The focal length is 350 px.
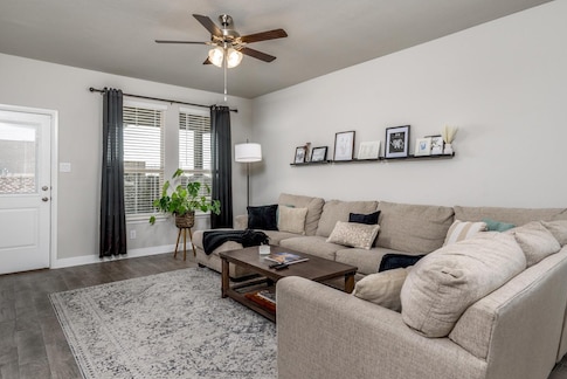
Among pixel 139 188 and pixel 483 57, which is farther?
pixel 139 188

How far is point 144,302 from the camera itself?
3.23 m

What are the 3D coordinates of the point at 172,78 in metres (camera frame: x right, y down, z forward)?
(-1.64, -1.63, 5.01)

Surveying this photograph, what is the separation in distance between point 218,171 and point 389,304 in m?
4.59

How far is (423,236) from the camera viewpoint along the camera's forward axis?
3.36 metres

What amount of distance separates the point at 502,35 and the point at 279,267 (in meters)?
2.91

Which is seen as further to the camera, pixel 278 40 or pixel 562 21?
pixel 278 40

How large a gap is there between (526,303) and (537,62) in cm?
261

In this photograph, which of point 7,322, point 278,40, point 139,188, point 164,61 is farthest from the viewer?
point 139,188

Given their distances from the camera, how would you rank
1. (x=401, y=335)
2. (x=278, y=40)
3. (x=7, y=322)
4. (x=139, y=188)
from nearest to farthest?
(x=401, y=335)
(x=7, y=322)
(x=278, y=40)
(x=139, y=188)

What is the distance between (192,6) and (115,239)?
3.28 metres

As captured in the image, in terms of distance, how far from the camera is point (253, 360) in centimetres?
224

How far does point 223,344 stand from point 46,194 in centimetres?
346

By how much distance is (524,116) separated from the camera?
3.05m

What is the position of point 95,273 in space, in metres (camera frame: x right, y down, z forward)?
(-2.29, 1.01, 4.22)

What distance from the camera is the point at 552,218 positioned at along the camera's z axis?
2.71 metres

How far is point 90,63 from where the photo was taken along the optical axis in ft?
14.2

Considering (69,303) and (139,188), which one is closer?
(69,303)

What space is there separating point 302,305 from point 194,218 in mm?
4061

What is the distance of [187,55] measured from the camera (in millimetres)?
4041

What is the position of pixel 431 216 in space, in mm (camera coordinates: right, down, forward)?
(1441, 262, 3386)

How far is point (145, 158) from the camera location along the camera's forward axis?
515cm

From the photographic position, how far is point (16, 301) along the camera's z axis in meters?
3.29
